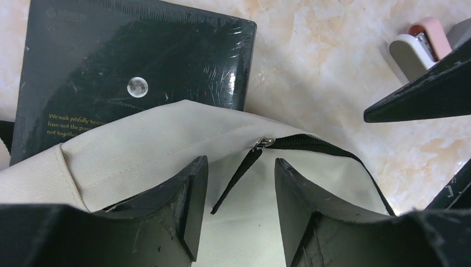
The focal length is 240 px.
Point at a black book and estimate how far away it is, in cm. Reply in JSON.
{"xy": [125, 57], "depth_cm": 16.5}
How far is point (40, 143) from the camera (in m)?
0.16
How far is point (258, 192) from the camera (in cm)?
16.3
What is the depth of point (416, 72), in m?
0.23
